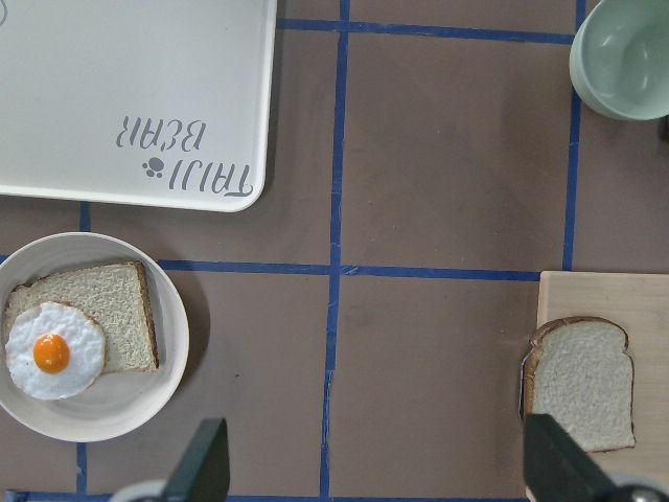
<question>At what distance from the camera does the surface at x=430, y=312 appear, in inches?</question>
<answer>19.4 in</answer>
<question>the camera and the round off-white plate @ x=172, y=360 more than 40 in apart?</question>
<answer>nope</answer>
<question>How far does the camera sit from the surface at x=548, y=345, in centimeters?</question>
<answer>47.5 cm</answer>
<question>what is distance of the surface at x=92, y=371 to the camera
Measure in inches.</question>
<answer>17.9 in</answer>
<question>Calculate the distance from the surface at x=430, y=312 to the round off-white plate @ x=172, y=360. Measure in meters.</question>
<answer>0.259 m</answer>
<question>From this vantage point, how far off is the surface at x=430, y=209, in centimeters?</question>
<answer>48.7 cm</answer>
